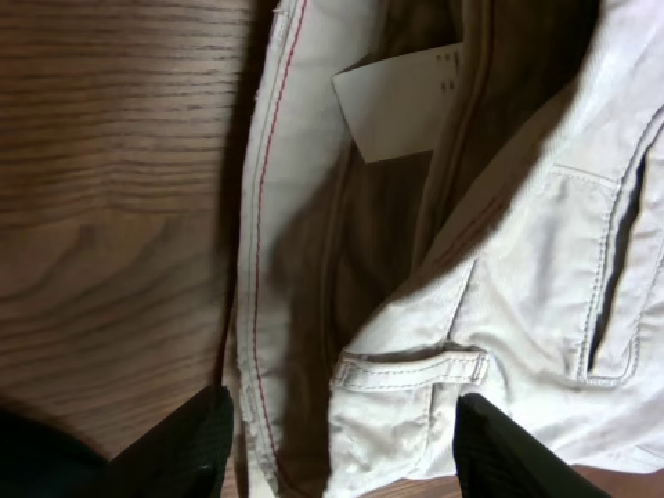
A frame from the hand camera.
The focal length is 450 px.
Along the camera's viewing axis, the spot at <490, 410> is 8.0 cm out.
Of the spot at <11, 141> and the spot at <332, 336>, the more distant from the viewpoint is the spot at <332, 336>.
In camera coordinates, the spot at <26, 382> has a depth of 18.4 cm.
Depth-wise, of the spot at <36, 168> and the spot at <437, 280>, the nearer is the spot at <437, 280>.
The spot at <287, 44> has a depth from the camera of 16.9 cm.
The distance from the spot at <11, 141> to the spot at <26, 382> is 9.6 cm.
